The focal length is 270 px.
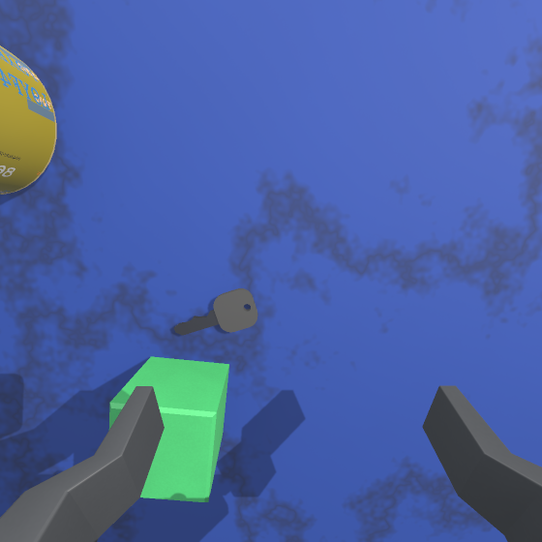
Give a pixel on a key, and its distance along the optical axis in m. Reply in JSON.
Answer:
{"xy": [225, 314], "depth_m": 0.144}

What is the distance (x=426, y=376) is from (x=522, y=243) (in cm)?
8.7

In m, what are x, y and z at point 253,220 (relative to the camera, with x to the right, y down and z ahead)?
(-0.009, -0.026, 0.141)

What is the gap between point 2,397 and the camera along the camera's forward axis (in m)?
0.153

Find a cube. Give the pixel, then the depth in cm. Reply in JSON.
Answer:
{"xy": [183, 425], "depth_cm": 11.1}

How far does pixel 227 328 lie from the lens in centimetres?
14.6

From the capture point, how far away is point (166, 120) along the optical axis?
133 mm

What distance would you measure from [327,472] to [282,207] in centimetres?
15.8

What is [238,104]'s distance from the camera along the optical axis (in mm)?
132

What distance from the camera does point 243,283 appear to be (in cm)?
14.6

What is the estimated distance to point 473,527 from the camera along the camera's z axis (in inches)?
6.79

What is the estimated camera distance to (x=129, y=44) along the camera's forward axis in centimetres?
12.8

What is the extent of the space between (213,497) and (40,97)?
0.227 m

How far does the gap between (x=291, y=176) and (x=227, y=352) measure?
0.100 m

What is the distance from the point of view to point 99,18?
0.413 ft

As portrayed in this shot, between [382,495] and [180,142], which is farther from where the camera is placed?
[382,495]

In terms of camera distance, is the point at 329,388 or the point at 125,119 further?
the point at 329,388

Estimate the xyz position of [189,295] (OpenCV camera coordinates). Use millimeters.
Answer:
(-44, 13, 146)
